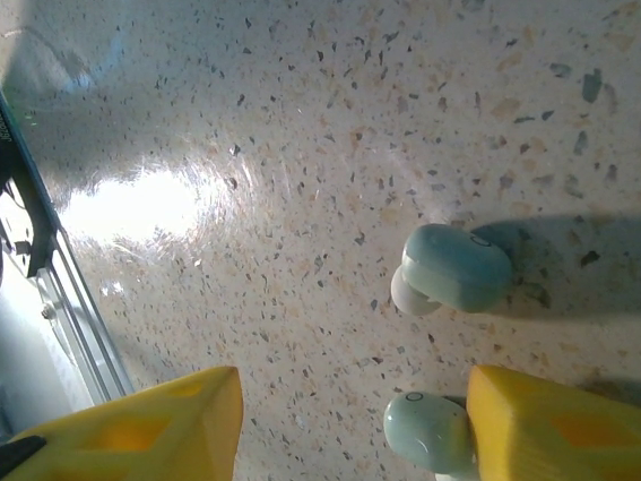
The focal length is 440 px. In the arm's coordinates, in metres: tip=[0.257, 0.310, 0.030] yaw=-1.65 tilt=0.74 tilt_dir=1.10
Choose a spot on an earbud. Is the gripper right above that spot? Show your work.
Earbud: at (455, 269)
Spot straight below the gripper: (409, 351)
Gap right in the picture ~ 0.018 m
Gap up in the picture ~ 0.028 m
Picture right, in the arm's axes = (cos(yaw), sin(yaw)) = (cos(-1.65), sin(-1.65)) = (-0.079, -0.997)
Picture up, in the arm's axes = (-sin(yaw), cos(yaw)) = (0.997, -0.079)
Move = gap right * picture right + gap up * picture up = 0.018 * (-0.079, -0.997) + 0.028 * (0.997, -0.079) = (0.026, -0.020) m
Target = tip + move = (0.257, 0.310) + (0.026, -0.020) = (0.283, 0.290) m
Length of the move = sqrt(0.026**2 + (-0.020)**2) = 0.033 m
Lined up (within 0.02 m)? 0.033 >= 0.02, so no
